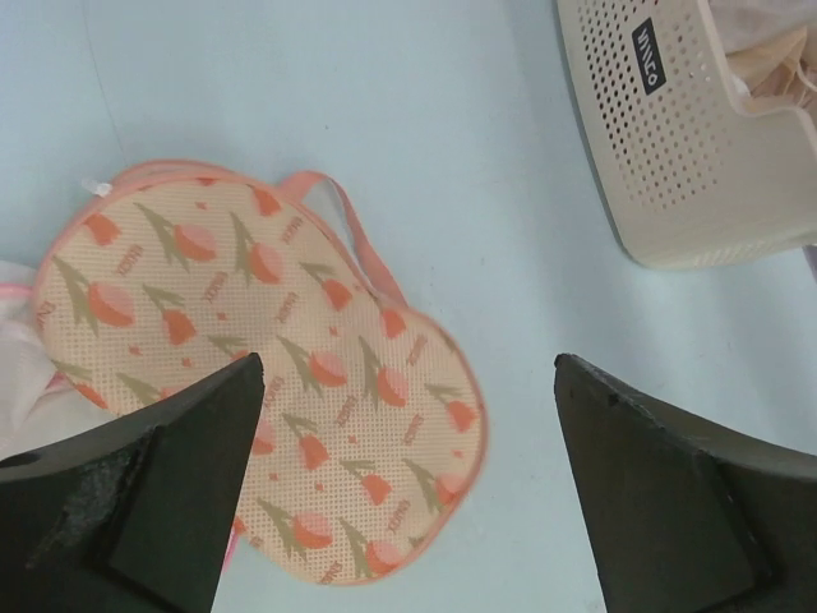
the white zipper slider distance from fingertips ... 0.32 m
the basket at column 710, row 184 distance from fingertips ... 0.35 m
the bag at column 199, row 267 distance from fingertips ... 0.23 m
